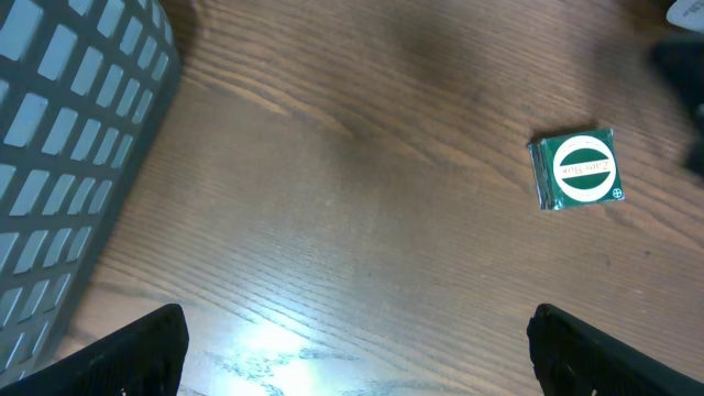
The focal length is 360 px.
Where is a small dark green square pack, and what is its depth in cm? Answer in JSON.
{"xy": [575, 166], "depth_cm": 30.2}
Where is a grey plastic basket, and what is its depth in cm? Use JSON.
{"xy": [91, 65], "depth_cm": 19.8}
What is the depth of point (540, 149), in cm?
31.1
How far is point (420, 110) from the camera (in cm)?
32.7
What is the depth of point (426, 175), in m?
0.323
